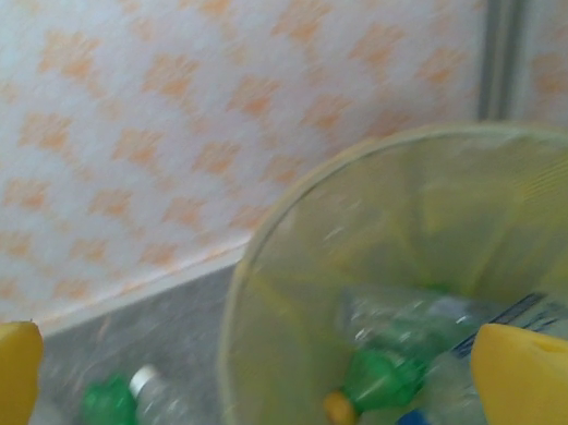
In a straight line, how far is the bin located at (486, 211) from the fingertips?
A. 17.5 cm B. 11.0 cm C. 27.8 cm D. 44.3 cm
C
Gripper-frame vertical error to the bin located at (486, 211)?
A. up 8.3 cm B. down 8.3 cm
B
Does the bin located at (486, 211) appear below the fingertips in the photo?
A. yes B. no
B
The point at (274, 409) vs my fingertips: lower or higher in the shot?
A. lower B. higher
A
